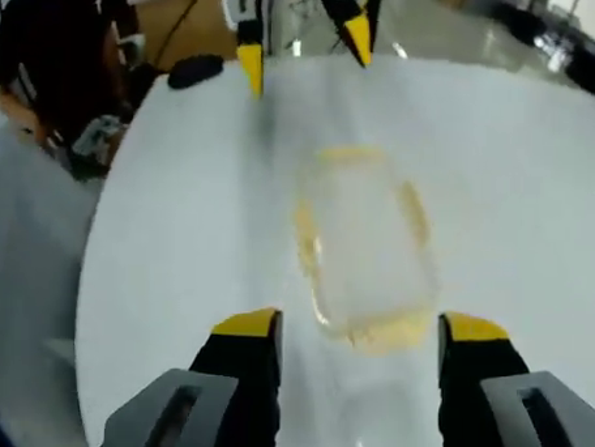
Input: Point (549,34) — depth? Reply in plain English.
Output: Around 203.7 centimeters.
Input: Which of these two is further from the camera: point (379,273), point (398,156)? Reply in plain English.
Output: It's point (398,156).
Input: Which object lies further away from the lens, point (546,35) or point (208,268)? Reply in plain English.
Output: Point (546,35) is deeper.
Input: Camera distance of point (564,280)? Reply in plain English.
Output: Its depth is about 19.4 centimeters.
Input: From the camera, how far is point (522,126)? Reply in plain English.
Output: That's 32.1 centimeters.
